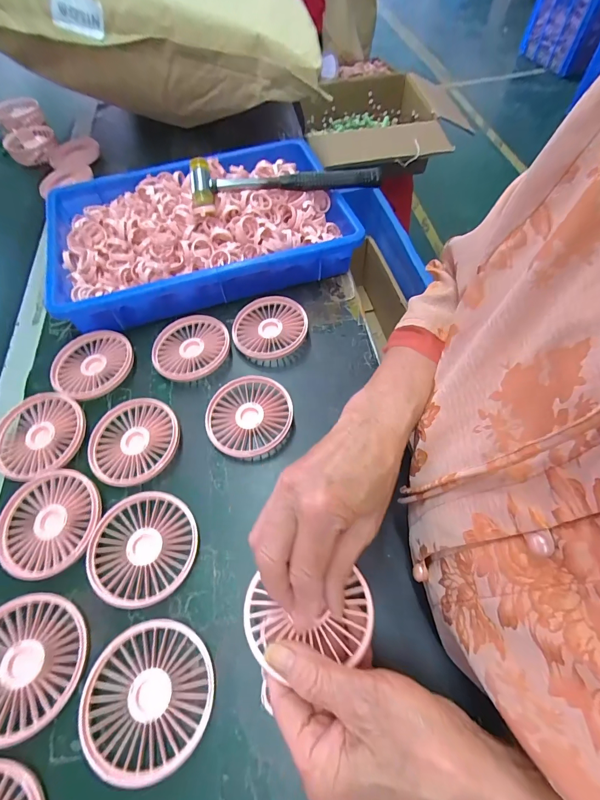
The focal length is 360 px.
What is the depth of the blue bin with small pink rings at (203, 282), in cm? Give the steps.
Opposite edges: (44, 300), (360, 221)
True span across the view ~ 43.1 cm
Span in pixels = sqrt((360 - 44)**2 + (300 - 221)**2) = 326 px
Distance = focal length * true span / span in pixels = 360 * 43.1 / 326 = 47.6 cm
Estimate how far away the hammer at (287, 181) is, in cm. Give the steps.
Opposite edges: (189, 172), (379, 183)
True span across the view ~ 23.9 cm
Span in pixels = sqrt((379 - 189)**2 + (183 - 172)**2) = 190 px
Distance = focal length * true span / span in pixels = 360 * 23.9 / 190 = 45.3 cm
